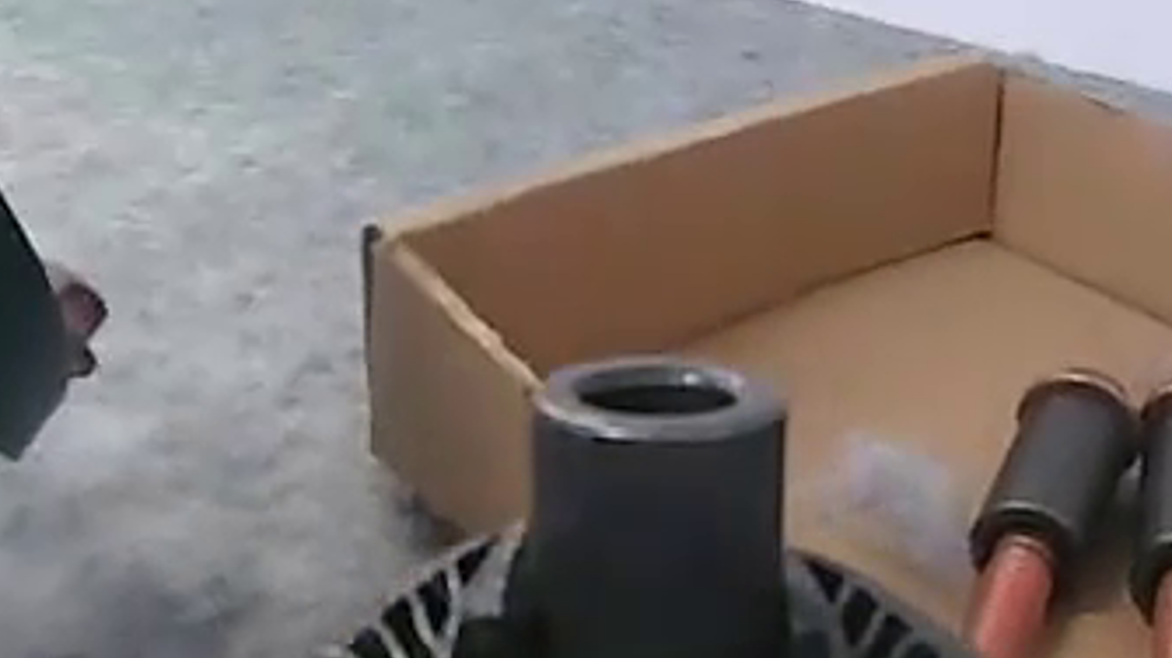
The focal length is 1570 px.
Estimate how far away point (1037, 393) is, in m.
0.25
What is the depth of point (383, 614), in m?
0.11
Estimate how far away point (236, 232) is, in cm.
32.1
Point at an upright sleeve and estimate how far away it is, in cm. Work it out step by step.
Position in the image: (652, 516)
Opposite edges: (530, 626), (785, 626)
Size in pixels = 785 − 530 = 255 px
True size ≈ 1.8 cm
Distance = focal length × true size / size in pixels = 1570 × 1.8 / 255 = 11.1 cm
